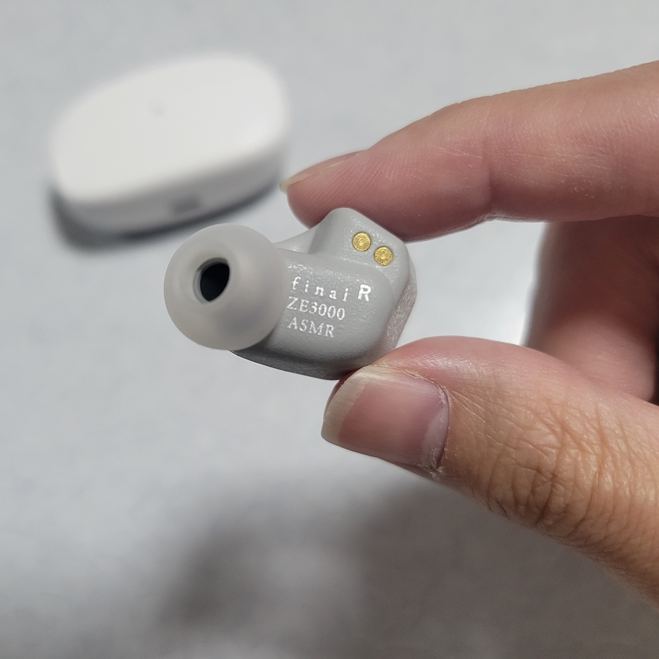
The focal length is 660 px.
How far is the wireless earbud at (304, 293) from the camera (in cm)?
7.4
